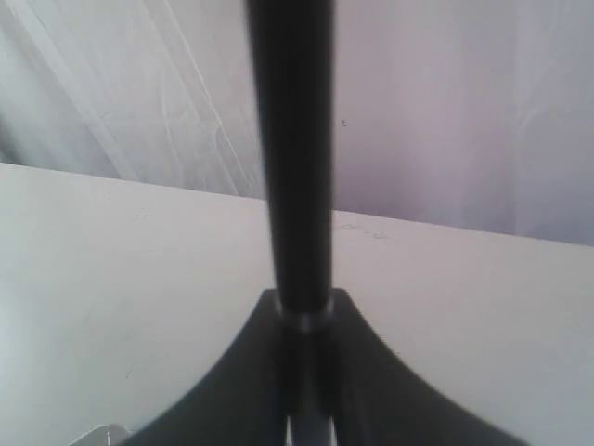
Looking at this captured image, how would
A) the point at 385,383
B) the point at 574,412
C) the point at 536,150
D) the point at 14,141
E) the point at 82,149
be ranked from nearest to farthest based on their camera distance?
the point at 385,383 < the point at 574,412 < the point at 536,150 < the point at 82,149 < the point at 14,141

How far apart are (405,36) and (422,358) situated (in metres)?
0.346

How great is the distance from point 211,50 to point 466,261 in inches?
18.20

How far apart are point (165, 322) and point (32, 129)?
0.824 metres

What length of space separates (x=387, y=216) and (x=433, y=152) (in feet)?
0.485

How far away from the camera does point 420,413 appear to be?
0.065m

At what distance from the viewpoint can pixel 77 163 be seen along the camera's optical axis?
3.732 ft

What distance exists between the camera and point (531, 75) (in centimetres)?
48.7

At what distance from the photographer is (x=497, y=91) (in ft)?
1.689

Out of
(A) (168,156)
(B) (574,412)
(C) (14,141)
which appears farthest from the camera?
(C) (14,141)

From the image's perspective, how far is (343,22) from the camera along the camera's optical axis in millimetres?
545

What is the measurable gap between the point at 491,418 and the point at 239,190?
0.600m

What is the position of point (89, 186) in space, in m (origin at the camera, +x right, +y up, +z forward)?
(-0.389, 0.032, 0.867)

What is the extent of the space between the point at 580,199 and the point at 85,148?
0.984m

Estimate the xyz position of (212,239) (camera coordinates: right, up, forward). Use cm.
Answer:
(-12.1, -5.1, 65.7)

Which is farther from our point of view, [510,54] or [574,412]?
[510,54]

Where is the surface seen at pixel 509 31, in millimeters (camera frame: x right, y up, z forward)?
(216, 175, 468)

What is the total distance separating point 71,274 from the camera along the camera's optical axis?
67.8cm

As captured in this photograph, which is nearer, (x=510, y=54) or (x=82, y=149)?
(x=510, y=54)

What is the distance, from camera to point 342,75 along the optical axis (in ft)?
1.946

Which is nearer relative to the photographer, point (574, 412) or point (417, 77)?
point (574, 412)

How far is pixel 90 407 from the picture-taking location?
1.626 ft

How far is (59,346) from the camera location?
57.4cm
